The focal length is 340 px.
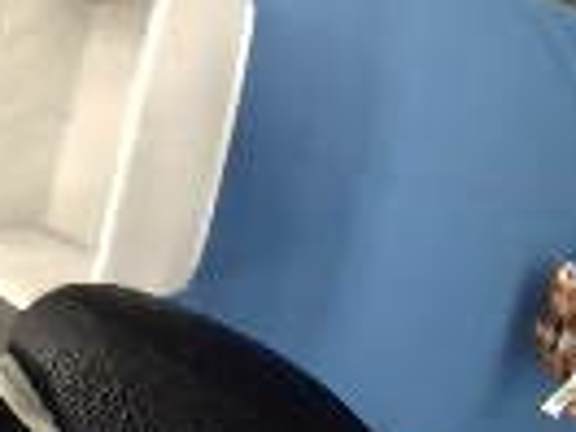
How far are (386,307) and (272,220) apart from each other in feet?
0.458

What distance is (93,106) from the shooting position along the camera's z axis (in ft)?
1.046

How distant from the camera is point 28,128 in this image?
0.282 metres

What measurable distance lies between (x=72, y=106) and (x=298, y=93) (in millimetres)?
257

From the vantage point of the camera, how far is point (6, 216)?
28.8 cm

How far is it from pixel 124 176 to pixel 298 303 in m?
0.223

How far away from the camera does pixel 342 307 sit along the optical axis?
0.349m

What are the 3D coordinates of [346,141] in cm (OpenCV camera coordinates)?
(5.9, -6.9, 34.6)

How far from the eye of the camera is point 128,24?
308mm

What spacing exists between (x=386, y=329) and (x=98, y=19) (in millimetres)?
457

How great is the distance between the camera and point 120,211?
19.1 centimetres

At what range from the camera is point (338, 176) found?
34.7cm

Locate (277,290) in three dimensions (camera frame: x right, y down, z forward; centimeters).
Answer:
(-0.8, 7.2, 35.1)

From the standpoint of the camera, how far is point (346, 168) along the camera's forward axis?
34.6 centimetres

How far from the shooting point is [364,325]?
1.142ft

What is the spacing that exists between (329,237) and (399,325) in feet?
0.364

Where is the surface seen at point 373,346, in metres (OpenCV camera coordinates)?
(0.090, 0.125, 0.348)
